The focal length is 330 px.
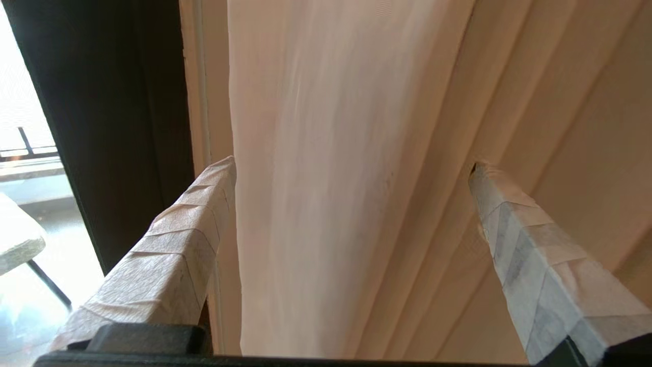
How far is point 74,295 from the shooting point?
142.5 cm

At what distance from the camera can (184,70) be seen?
0.34 m

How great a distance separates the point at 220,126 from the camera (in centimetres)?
37.9

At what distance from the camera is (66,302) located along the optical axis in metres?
1.37

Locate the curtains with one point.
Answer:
(326,179)

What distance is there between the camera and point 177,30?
1.034 feet

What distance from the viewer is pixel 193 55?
1.087ft

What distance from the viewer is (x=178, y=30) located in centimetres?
31.6
